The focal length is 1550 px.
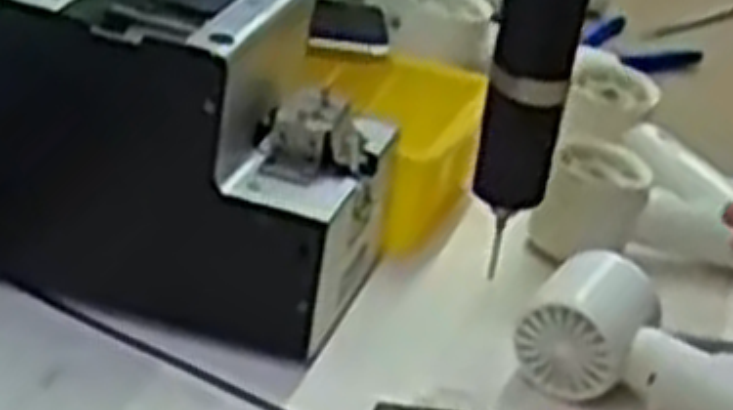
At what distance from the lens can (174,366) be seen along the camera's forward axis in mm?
711

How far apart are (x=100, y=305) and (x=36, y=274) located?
35 mm

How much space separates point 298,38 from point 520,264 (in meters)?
0.18

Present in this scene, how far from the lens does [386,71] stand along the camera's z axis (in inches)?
35.35

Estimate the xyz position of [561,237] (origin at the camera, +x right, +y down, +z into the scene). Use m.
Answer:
(0.104, 0.017, 0.833)

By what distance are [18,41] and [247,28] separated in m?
0.10

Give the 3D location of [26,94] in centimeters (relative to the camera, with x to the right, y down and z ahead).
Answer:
(-15.3, -5.0, 69.9)

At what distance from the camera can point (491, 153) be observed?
684 mm

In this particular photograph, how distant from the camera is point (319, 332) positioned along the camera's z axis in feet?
2.37

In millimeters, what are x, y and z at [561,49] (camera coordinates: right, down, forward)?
(81, -65, 652)

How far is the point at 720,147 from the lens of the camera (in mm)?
1159

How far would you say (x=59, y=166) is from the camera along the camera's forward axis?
2.336 feet

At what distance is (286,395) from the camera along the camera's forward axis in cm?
70.5

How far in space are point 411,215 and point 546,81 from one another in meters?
0.17

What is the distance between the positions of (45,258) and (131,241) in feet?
0.15

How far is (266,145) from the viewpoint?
2.368 feet

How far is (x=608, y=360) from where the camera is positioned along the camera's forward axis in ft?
2.29

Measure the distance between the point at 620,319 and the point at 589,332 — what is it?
0.01 m
